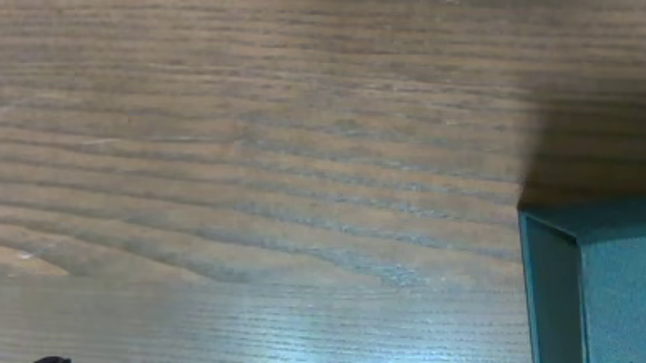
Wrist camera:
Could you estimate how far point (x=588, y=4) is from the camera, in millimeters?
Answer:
It's roughly 245 mm from the lens.
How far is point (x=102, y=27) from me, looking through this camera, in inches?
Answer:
It's 10.8 in away.
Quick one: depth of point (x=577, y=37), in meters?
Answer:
Roughly 0.246 m from the viewpoint.
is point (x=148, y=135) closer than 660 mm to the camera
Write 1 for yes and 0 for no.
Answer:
1
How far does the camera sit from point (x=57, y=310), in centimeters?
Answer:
Point (x=57, y=310) sits about 28.4 cm away.
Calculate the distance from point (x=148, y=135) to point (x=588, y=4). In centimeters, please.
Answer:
Best guess: 21.9 cm.
